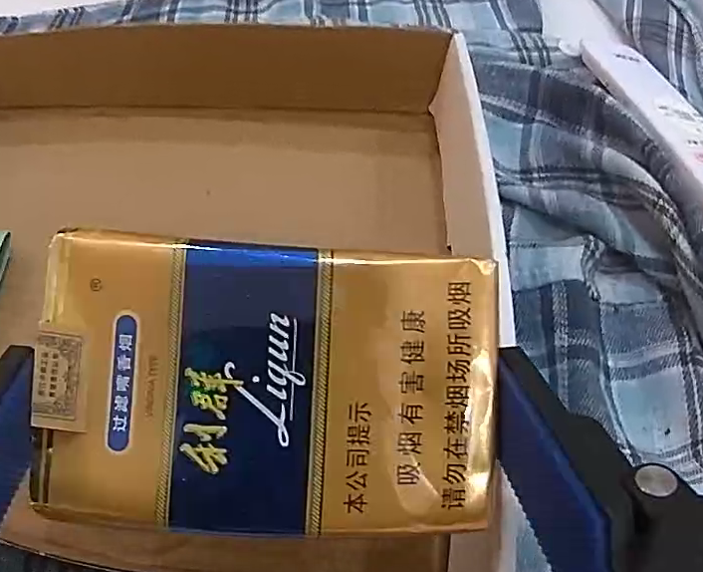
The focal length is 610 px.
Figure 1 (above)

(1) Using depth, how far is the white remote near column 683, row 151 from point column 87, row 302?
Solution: 201 mm
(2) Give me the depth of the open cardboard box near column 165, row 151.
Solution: 226 mm
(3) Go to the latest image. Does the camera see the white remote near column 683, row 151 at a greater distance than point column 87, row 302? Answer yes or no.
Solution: yes
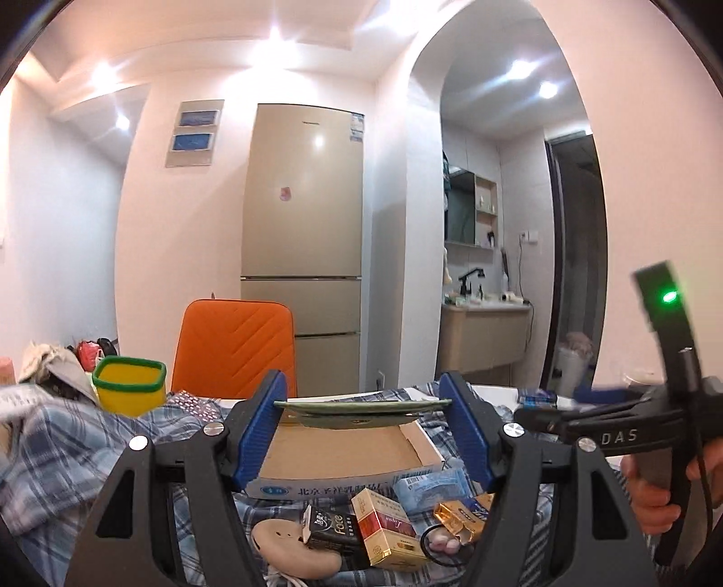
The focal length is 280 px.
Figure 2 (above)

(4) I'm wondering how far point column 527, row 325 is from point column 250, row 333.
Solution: 1839 mm
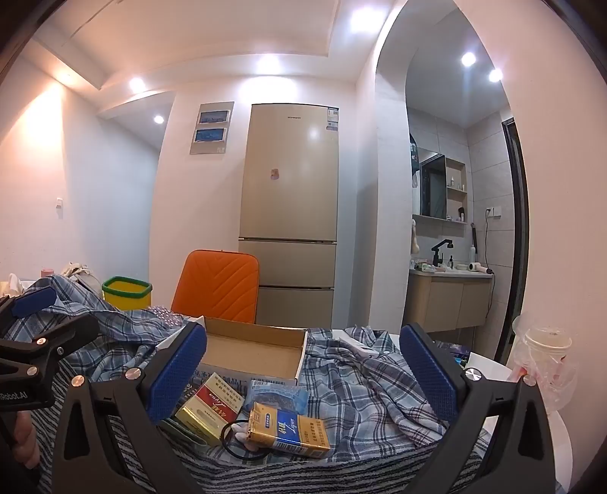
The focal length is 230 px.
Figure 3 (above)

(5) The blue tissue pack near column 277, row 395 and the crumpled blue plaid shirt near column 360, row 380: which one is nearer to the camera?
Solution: the blue tissue pack
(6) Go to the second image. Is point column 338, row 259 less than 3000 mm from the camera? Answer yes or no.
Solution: yes
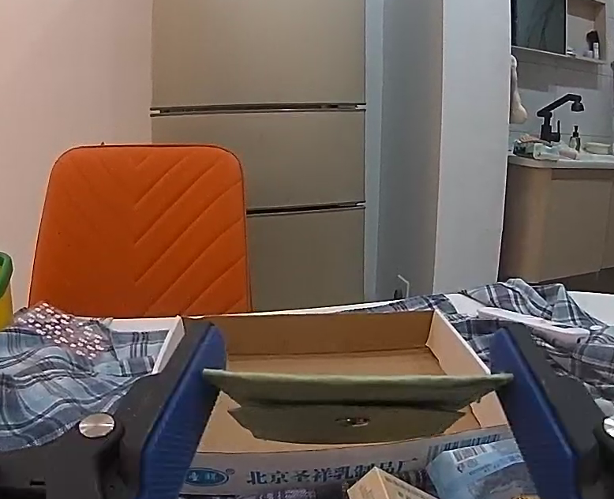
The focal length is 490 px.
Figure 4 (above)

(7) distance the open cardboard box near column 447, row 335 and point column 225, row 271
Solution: 363 mm
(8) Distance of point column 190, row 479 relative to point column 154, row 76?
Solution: 967 mm
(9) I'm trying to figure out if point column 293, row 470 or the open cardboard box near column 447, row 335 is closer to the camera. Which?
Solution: point column 293, row 470
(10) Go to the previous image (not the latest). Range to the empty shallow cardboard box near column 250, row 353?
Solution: 423 mm
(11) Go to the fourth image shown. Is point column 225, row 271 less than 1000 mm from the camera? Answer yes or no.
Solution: yes
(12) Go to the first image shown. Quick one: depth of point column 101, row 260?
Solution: 108 mm
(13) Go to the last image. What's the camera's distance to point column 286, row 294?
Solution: 1237 mm
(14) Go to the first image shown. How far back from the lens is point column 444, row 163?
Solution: 219 mm
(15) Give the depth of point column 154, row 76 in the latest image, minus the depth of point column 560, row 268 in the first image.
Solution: 829 mm
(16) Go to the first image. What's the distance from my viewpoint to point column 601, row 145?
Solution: 220 mm
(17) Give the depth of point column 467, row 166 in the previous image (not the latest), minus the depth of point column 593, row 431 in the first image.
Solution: 1690 mm
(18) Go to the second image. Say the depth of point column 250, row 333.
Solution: 693 mm
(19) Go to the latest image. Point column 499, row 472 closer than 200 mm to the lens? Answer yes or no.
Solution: no
